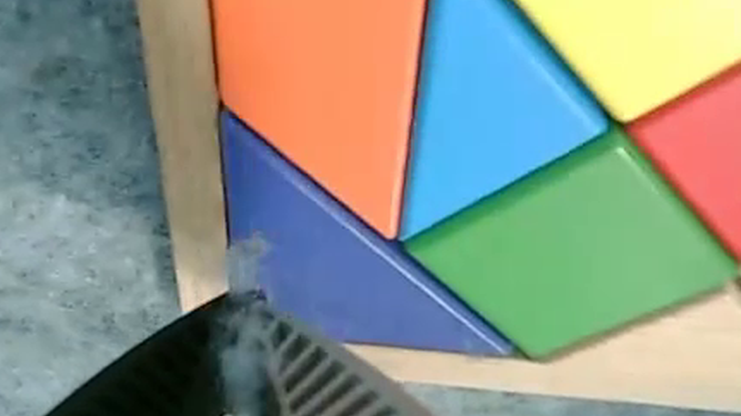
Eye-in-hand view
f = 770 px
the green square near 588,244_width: 3.5 cm
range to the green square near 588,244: 11.5 cm
